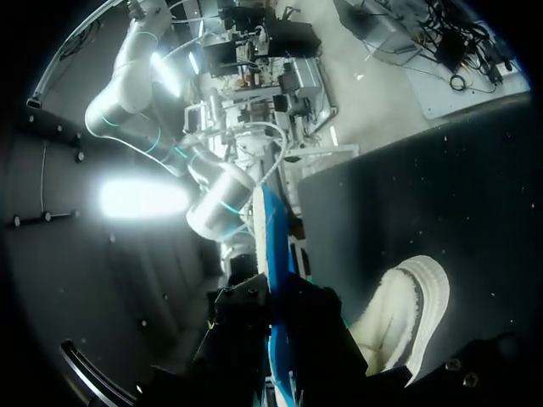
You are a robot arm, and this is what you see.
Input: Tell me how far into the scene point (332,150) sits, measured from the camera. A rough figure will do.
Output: Estimated at 133 cm.
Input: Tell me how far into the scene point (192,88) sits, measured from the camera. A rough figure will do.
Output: Estimated at 488 cm.
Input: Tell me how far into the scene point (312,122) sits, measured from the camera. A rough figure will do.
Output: Estimated at 193 cm.
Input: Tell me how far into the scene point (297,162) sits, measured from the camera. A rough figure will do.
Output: Estimated at 140 cm.
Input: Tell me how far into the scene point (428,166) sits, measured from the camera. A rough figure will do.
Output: Estimated at 12 cm.
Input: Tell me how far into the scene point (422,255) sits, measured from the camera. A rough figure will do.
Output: Estimated at 14 cm.
